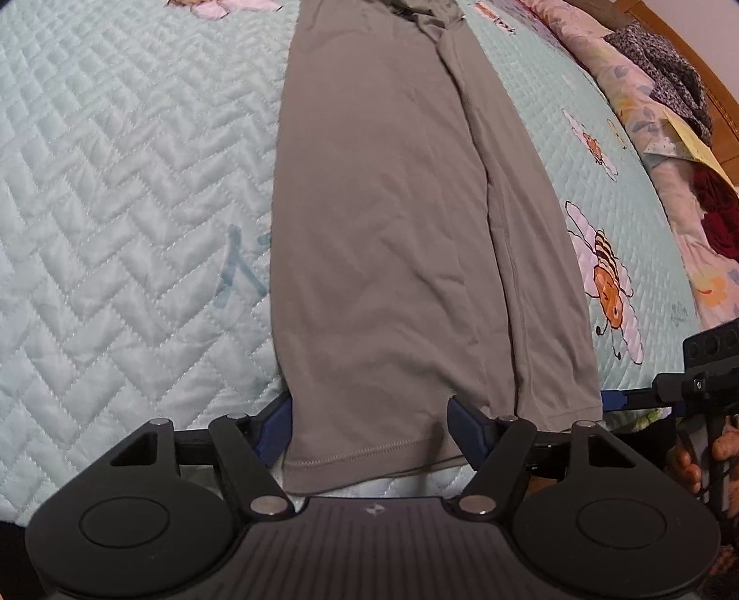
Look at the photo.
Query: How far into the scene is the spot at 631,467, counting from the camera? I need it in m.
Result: 0.063 meters
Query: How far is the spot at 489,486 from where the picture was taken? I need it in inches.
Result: 2.6 inches
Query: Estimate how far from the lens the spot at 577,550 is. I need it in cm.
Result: 4.2 centimeters
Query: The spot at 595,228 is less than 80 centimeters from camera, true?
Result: yes
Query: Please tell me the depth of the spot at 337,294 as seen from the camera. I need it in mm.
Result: 164 millimeters
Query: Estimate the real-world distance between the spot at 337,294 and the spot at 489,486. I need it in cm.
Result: 11.5 centimeters
